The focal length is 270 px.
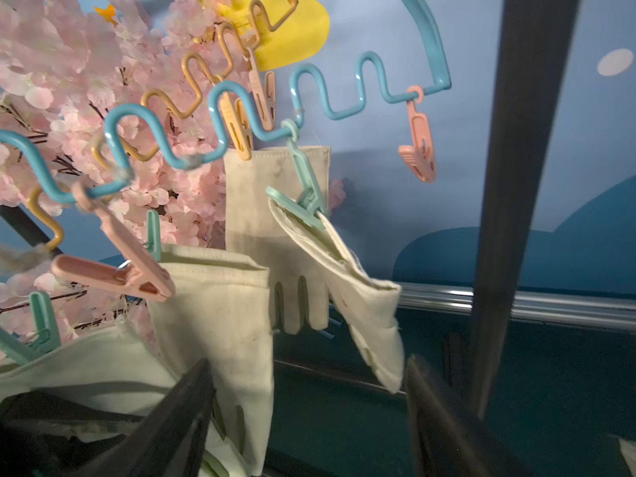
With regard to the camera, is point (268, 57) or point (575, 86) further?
point (268, 57)

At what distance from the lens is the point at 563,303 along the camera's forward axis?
1.445 ft

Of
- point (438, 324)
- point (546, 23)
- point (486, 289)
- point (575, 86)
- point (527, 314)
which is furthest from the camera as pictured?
point (438, 324)

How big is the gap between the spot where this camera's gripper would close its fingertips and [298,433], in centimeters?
47.0

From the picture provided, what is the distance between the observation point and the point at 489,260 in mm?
160

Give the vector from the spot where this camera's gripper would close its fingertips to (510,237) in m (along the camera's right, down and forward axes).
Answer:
(0.105, -0.047, 0.048)

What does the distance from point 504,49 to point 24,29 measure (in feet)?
1.024

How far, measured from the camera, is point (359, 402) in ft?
1.625

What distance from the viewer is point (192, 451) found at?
89 millimetres

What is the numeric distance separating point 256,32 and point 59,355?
0.392 metres

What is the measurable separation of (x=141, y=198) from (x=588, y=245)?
0.654 m

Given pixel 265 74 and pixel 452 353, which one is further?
pixel 452 353

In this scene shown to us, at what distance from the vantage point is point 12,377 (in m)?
0.151

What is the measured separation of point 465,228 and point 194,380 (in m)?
0.476

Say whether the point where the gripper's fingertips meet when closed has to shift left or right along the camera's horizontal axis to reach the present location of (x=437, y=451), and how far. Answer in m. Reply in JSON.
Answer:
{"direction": "right", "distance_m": 0.039}

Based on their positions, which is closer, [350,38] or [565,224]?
[350,38]

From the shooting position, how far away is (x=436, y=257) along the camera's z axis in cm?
51.5

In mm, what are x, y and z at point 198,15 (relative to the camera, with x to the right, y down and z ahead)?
(-161, -280, 337)

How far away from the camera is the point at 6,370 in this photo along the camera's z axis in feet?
0.501

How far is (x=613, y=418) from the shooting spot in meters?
0.413

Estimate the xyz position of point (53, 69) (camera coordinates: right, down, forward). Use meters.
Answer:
(-0.222, -0.131, 0.203)

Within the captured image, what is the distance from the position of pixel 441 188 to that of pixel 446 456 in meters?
0.411

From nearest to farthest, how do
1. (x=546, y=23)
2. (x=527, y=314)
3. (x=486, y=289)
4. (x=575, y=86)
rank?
1. (x=546, y=23)
2. (x=486, y=289)
3. (x=575, y=86)
4. (x=527, y=314)

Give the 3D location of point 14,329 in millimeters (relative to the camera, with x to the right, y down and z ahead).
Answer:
(-344, 96, 287)

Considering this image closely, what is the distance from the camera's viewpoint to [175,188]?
373 mm

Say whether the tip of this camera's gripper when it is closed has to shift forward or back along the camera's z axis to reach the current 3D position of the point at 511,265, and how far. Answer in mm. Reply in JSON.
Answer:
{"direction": "forward", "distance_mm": 59}

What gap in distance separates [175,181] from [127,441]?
0.360 meters
